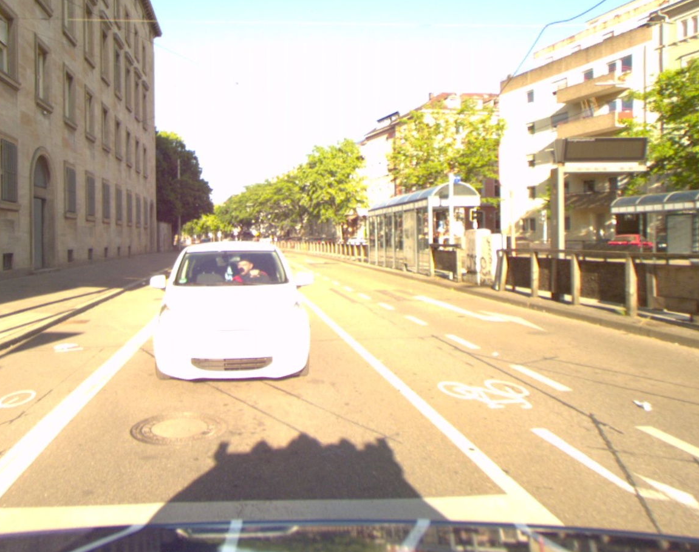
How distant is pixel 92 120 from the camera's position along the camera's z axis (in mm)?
25733

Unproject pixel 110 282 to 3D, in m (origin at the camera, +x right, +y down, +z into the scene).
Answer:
(-8.29, 0.26, 17.78)

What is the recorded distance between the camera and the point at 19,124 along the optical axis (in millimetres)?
16445

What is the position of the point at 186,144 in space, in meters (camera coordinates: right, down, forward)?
(-20.82, -16.48, 66.15)

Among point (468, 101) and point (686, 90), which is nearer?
point (686, 90)

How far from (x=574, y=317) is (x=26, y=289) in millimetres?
13426

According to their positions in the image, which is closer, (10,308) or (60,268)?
(10,308)

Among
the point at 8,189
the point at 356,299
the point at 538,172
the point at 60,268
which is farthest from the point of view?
the point at 538,172

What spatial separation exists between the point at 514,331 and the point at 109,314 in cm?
805

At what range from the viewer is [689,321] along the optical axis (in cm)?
871

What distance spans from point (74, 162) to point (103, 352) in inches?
723

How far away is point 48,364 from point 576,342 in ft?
24.5

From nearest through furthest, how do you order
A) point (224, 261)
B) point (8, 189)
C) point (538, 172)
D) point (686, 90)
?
point (224, 261), point (8, 189), point (686, 90), point (538, 172)

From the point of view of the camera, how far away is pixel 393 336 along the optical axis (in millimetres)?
9120

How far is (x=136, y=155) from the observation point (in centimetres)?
3725

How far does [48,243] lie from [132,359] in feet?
51.7

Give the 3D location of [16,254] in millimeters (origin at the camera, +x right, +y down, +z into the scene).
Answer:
(-10968, -683, 16359)

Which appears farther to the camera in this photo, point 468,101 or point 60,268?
point 468,101

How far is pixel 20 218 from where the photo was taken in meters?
16.7

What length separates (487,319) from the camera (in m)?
10.9

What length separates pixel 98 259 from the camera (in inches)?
1052

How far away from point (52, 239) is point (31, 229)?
2.57 metres

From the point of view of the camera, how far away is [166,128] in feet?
213
